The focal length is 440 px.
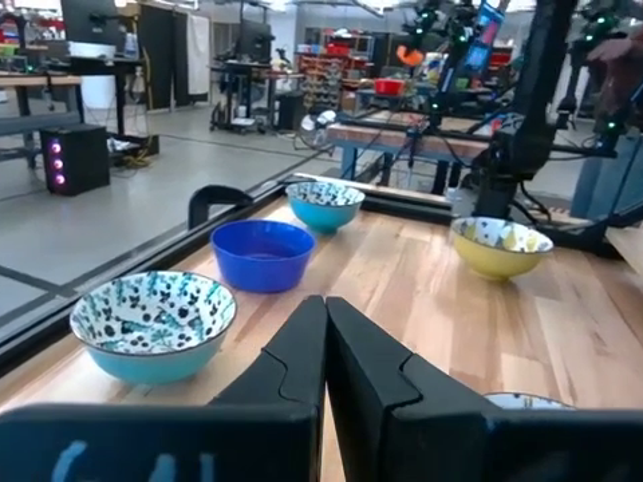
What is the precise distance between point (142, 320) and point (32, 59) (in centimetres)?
365.9

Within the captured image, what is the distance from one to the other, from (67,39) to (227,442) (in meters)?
4.258

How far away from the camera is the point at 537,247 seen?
1.849ft

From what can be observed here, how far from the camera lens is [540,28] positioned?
614 mm

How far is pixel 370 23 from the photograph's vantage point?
4385 millimetres

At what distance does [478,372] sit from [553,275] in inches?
11.00

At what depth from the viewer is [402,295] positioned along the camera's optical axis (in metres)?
0.498

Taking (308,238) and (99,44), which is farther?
(99,44)

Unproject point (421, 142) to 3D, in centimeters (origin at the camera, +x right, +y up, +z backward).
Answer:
(38.2, 38.0, -171.3)

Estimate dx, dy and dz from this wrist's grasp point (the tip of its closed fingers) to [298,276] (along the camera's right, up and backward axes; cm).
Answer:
(-2.9, -1.9, -37.0)

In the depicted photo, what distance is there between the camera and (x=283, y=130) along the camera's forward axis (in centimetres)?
537.3

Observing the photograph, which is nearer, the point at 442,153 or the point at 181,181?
the point at 442,153

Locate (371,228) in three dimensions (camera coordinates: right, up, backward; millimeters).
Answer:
(78, 20, -694)

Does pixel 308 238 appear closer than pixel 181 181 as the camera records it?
Yes

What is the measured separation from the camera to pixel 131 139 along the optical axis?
4.228 meters

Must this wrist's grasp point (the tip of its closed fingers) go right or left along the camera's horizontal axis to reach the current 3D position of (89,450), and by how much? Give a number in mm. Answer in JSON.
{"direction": "left", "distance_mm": 21}

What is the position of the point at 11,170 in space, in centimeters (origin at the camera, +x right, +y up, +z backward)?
(-272.5, 61.9, -360.5)

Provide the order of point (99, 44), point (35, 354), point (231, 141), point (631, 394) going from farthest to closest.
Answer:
1. point (231, 141)
2. point (99, 44)
3. point (631, 394)
4. point (35, 354)

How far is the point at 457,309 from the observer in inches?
18.85

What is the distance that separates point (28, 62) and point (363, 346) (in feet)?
12.620

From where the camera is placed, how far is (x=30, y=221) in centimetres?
270.4

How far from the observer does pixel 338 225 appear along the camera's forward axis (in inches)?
25.50

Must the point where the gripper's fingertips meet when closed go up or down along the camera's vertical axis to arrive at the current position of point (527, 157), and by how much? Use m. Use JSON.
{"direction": "up", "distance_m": 0.145}

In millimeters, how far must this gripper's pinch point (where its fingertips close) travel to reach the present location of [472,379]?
304

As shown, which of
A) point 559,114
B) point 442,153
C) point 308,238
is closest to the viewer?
point 308,238

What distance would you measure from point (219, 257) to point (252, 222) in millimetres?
93

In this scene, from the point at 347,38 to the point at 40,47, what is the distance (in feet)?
9.141
